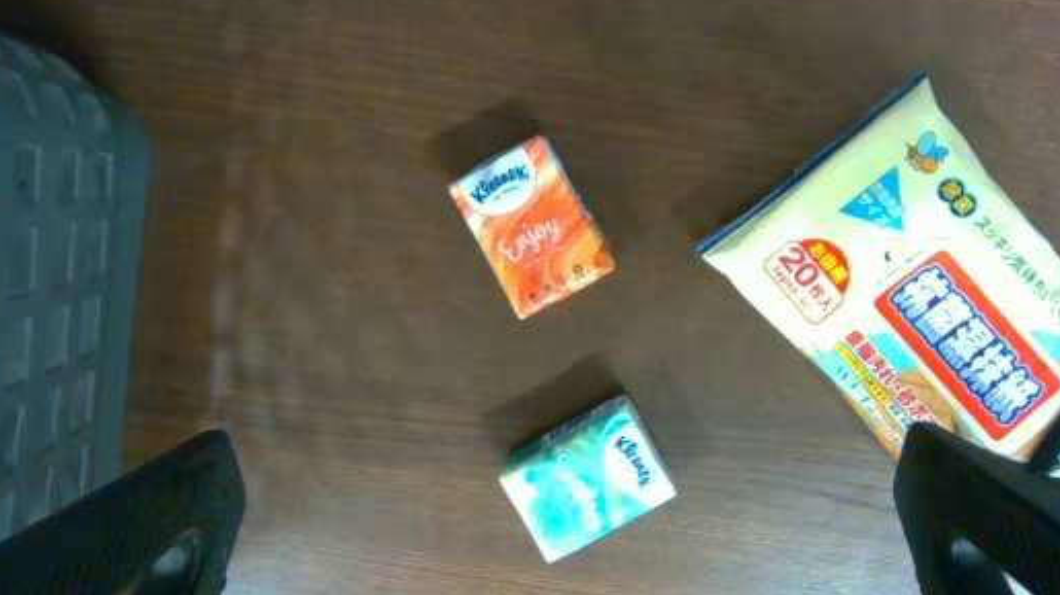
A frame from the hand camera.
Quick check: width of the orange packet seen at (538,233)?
0.052 m
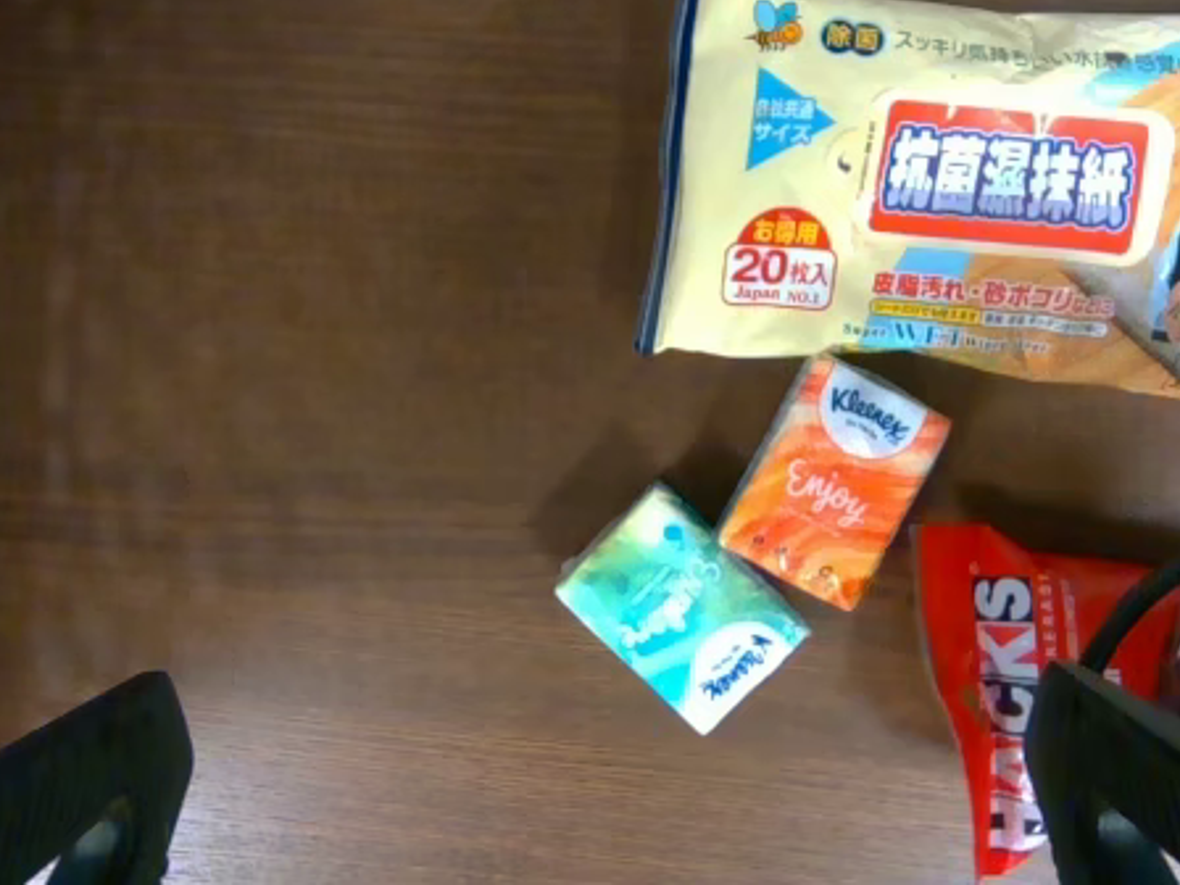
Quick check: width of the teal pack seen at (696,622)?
0.052 m
